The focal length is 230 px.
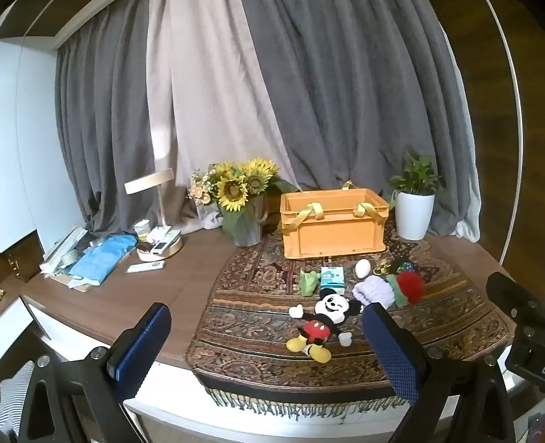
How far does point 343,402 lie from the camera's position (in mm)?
312

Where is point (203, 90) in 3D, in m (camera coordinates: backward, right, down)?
(-0.698, -0.239, -0.469)

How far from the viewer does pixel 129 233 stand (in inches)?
35.78

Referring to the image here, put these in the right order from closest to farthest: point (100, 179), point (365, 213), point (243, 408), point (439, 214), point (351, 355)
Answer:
point (351, 355)
point (243, 408)
point (365, 213)
point (439, 214)
point (100, 179)

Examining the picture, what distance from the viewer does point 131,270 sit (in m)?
0.656

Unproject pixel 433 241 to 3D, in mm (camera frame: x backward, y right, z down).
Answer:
(-624, 529, 55)

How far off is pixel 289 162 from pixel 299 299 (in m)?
0.557

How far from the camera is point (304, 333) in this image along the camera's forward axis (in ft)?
1.128

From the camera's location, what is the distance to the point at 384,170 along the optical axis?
0.794 metres

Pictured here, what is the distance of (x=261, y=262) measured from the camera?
0.633m

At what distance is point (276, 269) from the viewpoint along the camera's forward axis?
1.954 feet

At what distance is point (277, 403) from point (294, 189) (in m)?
0.627

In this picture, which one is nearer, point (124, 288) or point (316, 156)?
point (124, 288)

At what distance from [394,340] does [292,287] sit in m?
0.460

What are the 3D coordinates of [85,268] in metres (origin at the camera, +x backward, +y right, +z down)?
(-0.637, -0.698, 0.161)

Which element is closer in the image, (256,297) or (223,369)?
(223,369)

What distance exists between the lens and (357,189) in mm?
715

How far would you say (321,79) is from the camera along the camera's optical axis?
0.638m

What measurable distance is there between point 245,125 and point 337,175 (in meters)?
0.368

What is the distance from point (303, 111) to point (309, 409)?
81.1cm

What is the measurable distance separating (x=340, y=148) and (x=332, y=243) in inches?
13.67

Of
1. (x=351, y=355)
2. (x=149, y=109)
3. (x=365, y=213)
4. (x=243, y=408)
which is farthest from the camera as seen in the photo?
(x=149, y=109)
